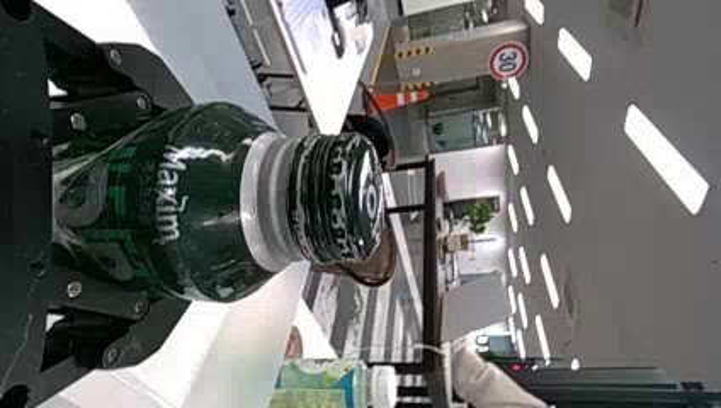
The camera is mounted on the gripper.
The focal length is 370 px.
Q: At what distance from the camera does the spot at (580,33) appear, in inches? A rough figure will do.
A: 180 inches
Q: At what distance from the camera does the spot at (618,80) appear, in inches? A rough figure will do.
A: 147 inches
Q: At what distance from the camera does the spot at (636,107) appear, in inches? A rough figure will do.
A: 135 inches
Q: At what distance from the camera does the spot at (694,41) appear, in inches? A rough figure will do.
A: 101 inches
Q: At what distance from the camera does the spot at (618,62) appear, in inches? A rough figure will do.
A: 146 inches
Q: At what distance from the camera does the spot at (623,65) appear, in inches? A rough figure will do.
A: 142 inches
